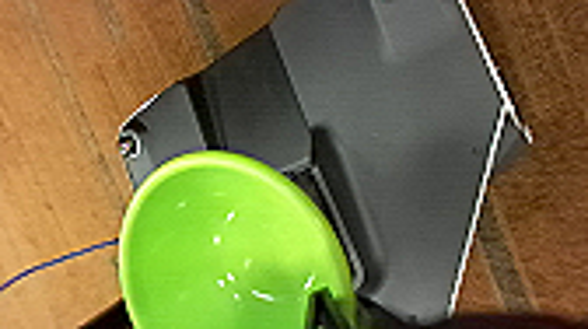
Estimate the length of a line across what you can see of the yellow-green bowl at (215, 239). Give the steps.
Physical size ≈ 9.8 cm
Opposite edges: (120, 239), (337, 239)
Size in pixels = 337 - 120 = 217 px
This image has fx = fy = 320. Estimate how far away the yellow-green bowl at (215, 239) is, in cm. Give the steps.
Distance = focal length * physical size / size in pixels = 320 * 9.8 / 217 = 14.5 cm
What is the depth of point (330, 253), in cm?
13.2
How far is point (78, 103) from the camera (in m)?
1.111
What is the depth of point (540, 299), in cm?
64.8
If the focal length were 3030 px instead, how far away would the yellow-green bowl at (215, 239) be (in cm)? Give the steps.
Distance = focal length * physical size / size in pixels = 3030 * 9.8 / 217 = 136.8 cm
